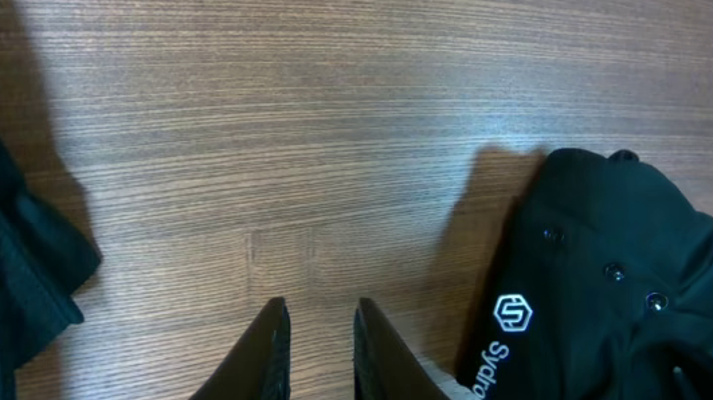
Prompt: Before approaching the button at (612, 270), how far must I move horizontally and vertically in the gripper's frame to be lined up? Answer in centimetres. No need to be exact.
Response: 17 cm to the right, 10 cm down

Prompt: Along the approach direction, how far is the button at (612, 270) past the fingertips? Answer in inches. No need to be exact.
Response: 5 in

